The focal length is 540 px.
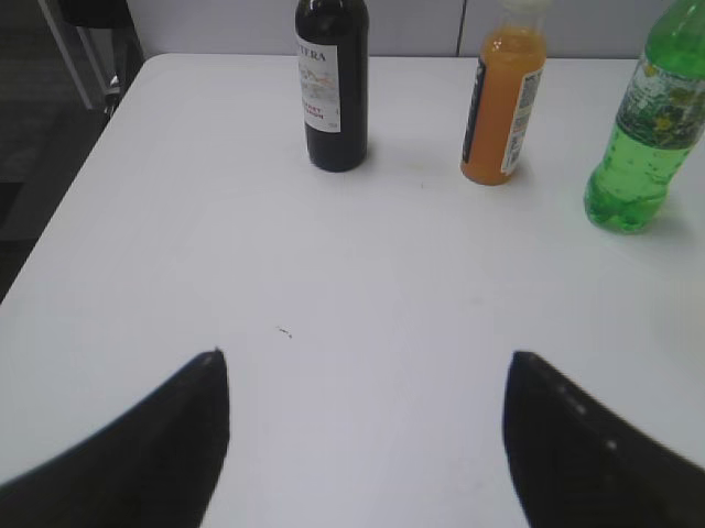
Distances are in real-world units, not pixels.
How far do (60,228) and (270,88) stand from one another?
0.265 m

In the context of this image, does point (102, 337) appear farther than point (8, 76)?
No

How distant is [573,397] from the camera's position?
9.5 centimetres

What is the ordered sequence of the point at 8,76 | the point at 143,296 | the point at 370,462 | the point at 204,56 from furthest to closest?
the point at 8,76 → the point at 204,56 → the point at 143,296 → the point at 370,462

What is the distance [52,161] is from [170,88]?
0.459 ft

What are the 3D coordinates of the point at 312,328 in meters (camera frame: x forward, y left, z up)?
(0.385, 0.031, -0.057)

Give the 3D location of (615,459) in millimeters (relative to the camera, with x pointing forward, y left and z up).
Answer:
(77, -36, -30)

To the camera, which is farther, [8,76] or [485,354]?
[8,76]

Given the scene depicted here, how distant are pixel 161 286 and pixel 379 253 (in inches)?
6.65

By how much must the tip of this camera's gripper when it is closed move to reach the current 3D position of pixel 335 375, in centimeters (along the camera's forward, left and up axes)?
(24.0, 1.6, -5.2)

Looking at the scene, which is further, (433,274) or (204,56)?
(204,56)

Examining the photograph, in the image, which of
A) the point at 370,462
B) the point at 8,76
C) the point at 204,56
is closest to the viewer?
the point at 370,462

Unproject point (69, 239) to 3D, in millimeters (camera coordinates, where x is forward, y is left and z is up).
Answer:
(433, 227, 8)

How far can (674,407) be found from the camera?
0.351 meters

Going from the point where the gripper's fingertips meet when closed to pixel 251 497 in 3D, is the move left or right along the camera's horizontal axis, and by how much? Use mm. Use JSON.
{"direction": "left", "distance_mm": 61}

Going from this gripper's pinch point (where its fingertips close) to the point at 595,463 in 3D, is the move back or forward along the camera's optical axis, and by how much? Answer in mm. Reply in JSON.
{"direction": "back", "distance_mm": 41}

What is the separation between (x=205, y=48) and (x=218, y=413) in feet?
2.001

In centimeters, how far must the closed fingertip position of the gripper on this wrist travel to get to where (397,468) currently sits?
22.4

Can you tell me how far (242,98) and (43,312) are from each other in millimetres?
301

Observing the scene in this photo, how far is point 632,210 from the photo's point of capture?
42.8cm

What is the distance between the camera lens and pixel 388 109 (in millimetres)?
577

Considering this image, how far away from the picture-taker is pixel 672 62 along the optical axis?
0.330m

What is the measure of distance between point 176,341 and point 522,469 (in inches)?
12.14

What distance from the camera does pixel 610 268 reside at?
43.2 cm

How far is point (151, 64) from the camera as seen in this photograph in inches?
24.31

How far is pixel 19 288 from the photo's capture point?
1.302ft

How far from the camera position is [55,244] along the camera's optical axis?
16.87 inches
